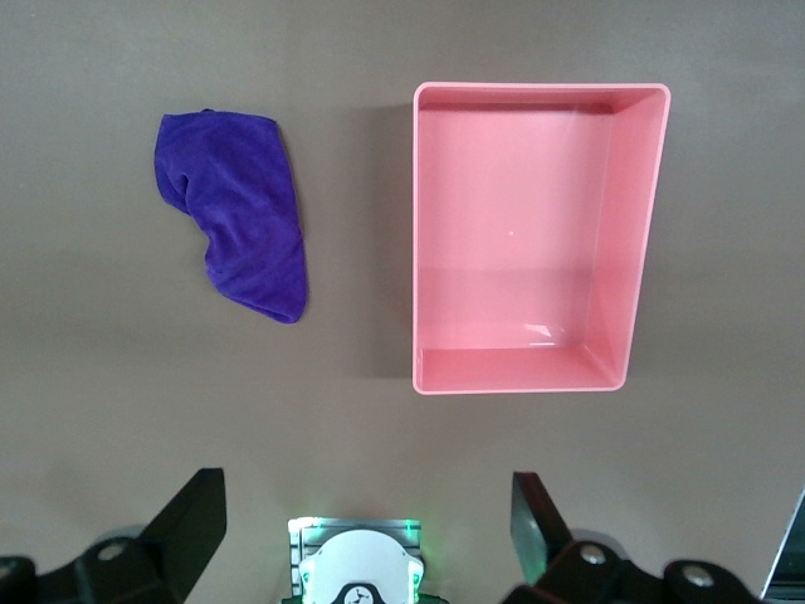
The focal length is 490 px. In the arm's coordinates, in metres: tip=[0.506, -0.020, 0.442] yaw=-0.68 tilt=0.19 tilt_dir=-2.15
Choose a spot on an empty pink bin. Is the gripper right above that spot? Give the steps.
Empty pink bin: at (541, 92)
Where the gripper would land: (385, 243)
Offset right in the picture ≈ 0.158 m
Offset up in the picture ≈ 0.160 m
Picture right, in the arm's axes = (cos(yaw), sin(yaw)) = (cos(-0.68), sin(-0.68)) = (0.778, -0.629)
Picture up, in the arm's axes = (-sin(yaw), cos(yaw)) = (0.629, 0.778)
Move = offset right × picture right + offset up × picture up = 0.158 × (0.778, -0.629) + 0.160 × (0.629, 0.778) = (0.224, 0.025) m
Target = tip + move = (0.506, -0.020) + (0.224, 0.025) = (0.730, 0.005) m
Length of the move = √(0.224² + 0.025²) = 0.225 m
Lined up (within 0.02 m)? 0.225 ≥ 0.02, so no
